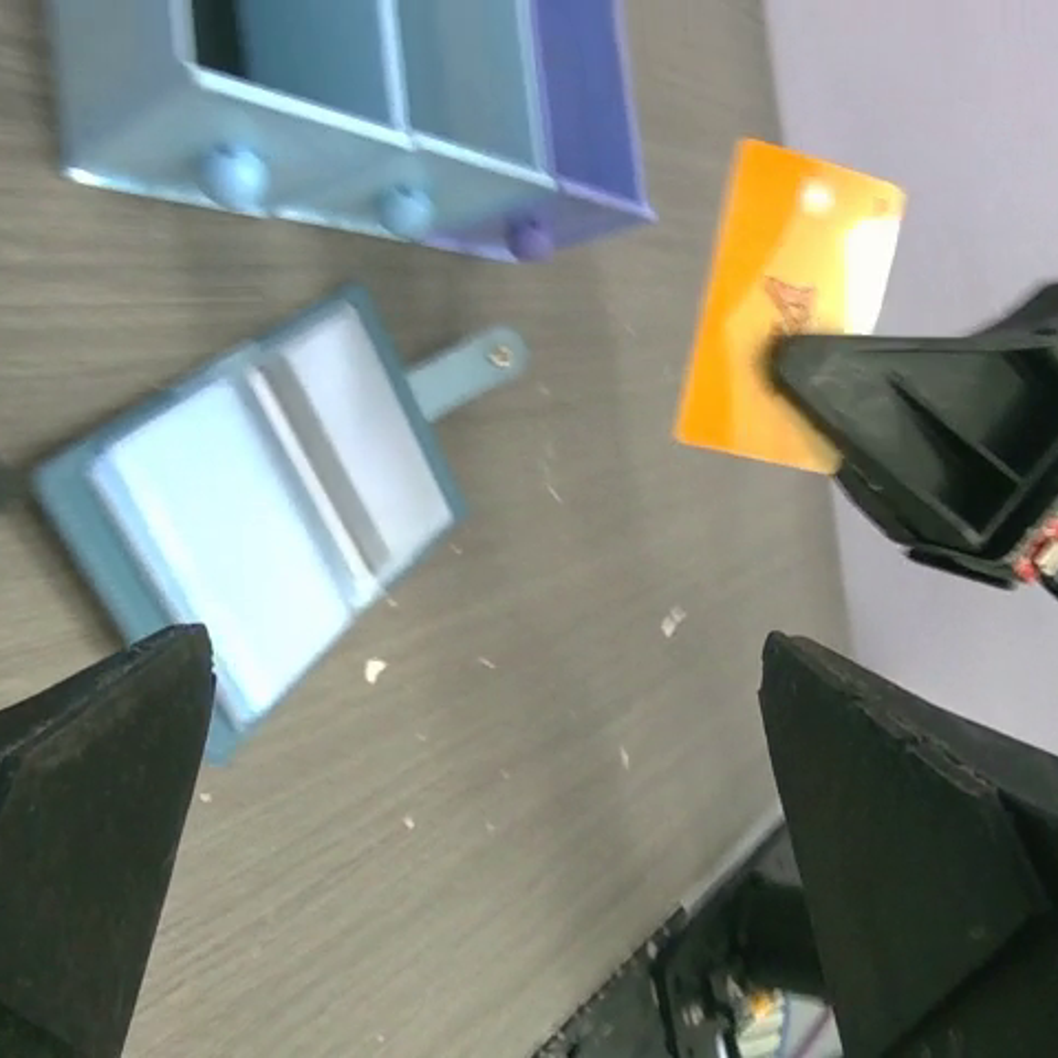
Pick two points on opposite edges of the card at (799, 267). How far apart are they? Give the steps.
True size: about 8.5 cm
Edges: (758, 460), (823, 161)
Size in pixels = sqrt((823 - 758)^2 + (460 - 161)^2) = 306 px
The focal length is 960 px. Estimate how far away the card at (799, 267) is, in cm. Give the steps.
Depth = focal length * true size / size in pixels = 960 * 8.5 / 306 = 26.7 cm
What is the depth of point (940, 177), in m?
0.69
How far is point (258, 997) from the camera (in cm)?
31.2
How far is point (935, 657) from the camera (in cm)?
76.8
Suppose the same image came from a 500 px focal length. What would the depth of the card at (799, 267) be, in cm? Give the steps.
Depth = focal length * true size / size in pixels = 500 * 8.5 / 306 = 13.9 cm
